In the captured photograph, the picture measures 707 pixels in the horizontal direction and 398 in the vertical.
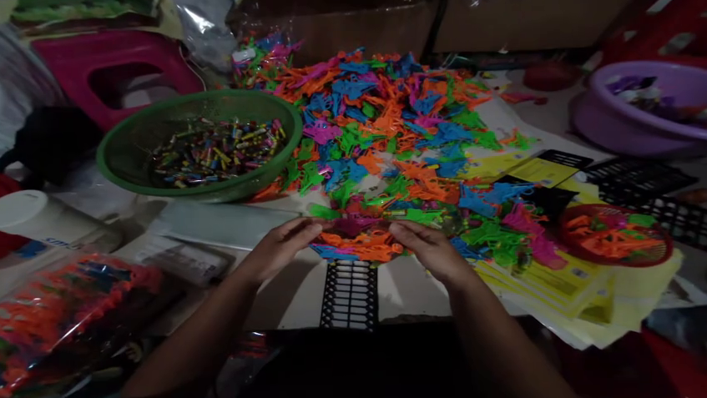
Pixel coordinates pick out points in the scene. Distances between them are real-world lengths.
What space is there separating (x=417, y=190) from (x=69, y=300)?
0.562 metres

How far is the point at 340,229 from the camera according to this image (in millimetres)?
465

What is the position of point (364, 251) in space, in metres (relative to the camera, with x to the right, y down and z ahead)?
(0.013, 0.096, 0.358)

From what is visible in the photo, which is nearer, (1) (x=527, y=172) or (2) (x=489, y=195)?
(2) (x=489, y=195)

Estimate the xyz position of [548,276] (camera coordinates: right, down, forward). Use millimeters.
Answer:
(300, 162, 438)

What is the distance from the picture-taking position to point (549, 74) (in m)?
0.871

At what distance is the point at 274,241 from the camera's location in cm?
30.9

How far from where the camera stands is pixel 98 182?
47.7 cm

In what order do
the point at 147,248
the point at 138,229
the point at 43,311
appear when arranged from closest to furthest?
1. the point at 43,311
2. the point at 147,248
3. the point at 138,229

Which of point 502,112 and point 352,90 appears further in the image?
point 502,112

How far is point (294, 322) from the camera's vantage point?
367 millimetres

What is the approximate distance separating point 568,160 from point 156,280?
0.809 meters

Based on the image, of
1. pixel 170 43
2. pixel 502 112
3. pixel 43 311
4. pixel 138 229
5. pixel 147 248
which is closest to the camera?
pixel 43 311

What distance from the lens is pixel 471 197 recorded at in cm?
49.3

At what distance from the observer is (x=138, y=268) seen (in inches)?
12.48

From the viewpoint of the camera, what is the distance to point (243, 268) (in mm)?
287

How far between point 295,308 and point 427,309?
7.96 inches

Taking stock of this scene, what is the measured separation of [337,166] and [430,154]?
0.732 feet

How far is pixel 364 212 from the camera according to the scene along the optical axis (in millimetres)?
476

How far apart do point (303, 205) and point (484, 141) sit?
45.5cm

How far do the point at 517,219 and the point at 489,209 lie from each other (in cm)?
4.8

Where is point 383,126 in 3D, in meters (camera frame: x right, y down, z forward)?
(0.060, -0.198, 0.589)

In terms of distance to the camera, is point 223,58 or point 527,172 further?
point 223,58
